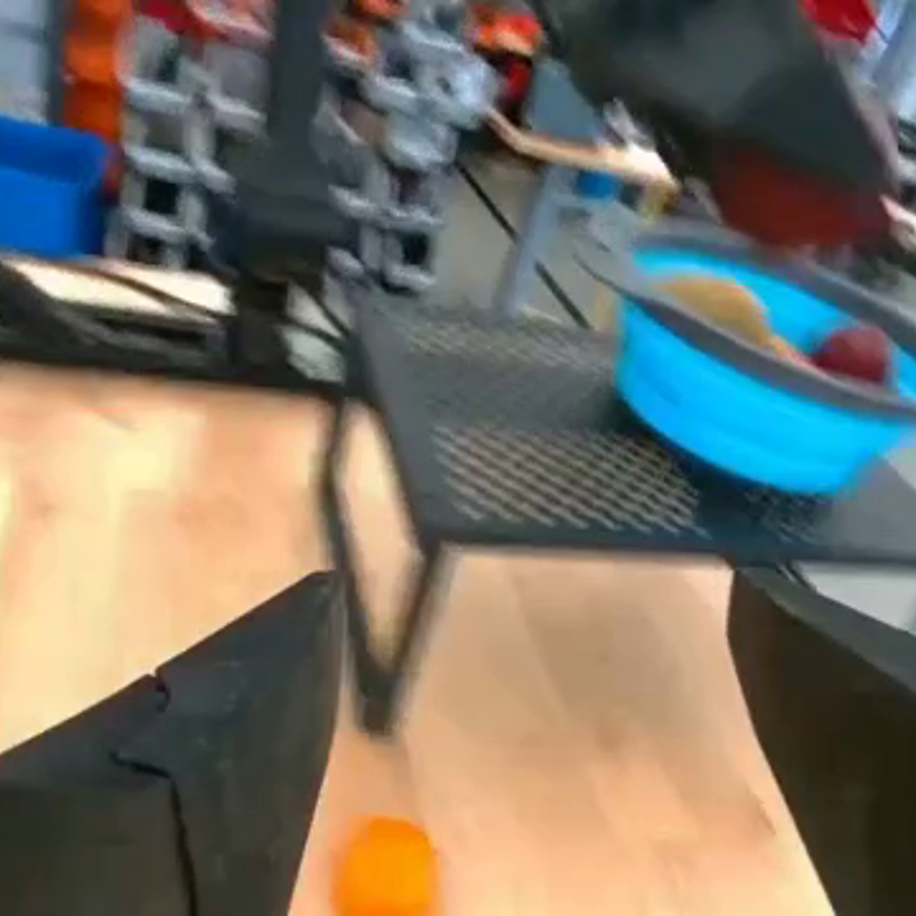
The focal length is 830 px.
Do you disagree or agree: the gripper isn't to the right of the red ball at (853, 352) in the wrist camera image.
agree
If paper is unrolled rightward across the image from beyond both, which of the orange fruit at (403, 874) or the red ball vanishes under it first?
the orange fruit
